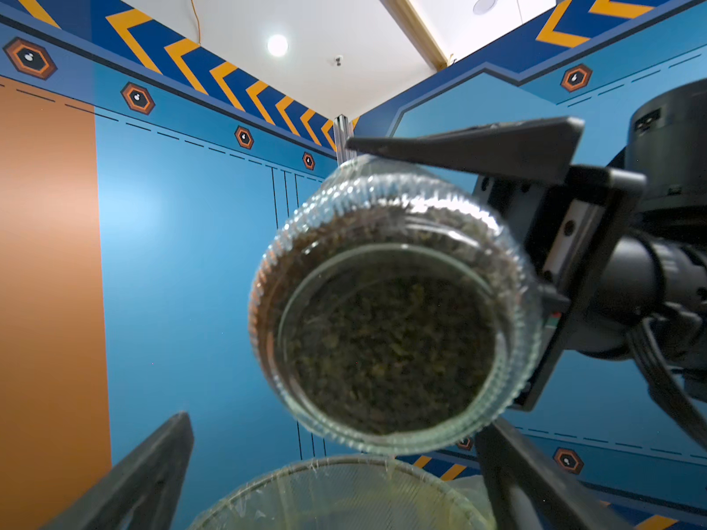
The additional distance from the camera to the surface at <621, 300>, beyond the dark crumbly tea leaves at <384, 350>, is 0.039 meters.
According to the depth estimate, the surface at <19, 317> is 0.314 meters from the camera.
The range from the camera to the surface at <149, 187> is 0.442 meters.
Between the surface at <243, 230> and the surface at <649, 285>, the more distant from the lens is the surface at <243, 230>.
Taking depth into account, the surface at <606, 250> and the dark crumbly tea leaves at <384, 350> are 0.089 meters apart.
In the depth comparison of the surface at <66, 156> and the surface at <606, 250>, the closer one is the surface at <606, 250>.
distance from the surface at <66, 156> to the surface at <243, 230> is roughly 0.272 meters
